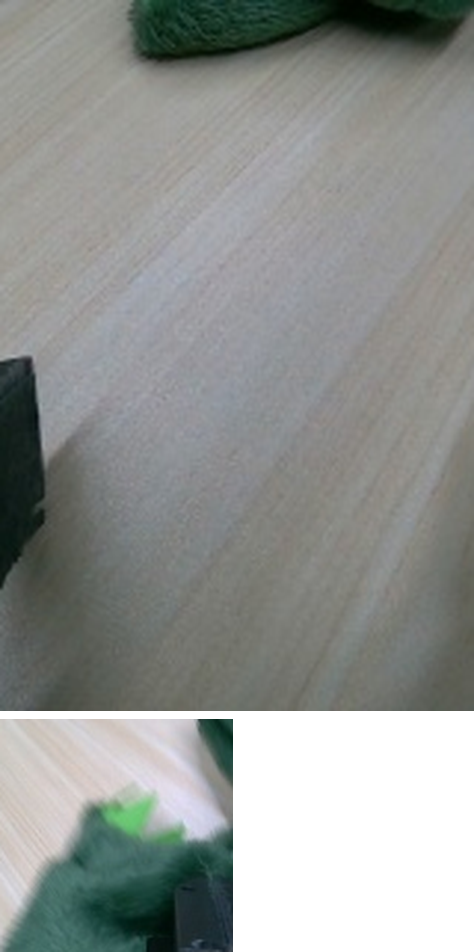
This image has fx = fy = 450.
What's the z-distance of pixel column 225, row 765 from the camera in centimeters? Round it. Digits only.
17

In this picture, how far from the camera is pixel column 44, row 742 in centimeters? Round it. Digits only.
22

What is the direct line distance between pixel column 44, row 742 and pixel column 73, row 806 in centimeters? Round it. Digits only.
4

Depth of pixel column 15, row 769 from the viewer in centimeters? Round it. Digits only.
21

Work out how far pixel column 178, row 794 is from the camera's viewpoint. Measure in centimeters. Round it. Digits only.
18

